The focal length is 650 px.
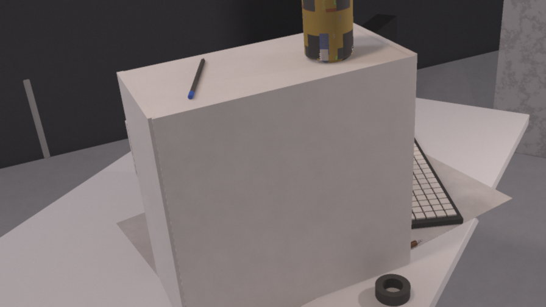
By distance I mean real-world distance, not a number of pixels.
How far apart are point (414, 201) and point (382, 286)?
0.810 feet

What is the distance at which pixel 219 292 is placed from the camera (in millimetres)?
935

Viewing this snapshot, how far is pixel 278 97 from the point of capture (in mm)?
840

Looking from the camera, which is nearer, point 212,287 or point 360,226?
point 212,287

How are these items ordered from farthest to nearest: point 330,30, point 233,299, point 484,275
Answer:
point 484,275 > point 233,299 > point 330,30

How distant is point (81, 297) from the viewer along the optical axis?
106.5 cm

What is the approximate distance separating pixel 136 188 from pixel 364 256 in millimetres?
555

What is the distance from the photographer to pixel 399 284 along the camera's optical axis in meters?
1.020

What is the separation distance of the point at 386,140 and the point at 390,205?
4.61 inches

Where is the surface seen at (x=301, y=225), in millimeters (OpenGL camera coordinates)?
(42, -106, -947)

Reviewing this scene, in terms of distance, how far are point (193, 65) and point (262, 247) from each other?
282 mm

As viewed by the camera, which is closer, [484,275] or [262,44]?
[262,44]

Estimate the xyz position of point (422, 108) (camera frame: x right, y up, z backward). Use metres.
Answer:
(0.372, 0.113, -1.605)

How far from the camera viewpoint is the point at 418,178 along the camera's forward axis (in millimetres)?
1282

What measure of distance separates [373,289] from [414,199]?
0.250m

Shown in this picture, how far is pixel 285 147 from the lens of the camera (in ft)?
2.878

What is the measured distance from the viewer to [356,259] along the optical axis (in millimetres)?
1022

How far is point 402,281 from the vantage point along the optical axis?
3.325 ft

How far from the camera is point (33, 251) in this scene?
1.191 m

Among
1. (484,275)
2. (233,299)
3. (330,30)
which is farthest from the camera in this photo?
(484,275)

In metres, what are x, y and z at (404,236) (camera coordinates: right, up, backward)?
(0.213, -0.134, -1.045)

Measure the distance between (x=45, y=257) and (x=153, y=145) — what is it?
0.497 meters
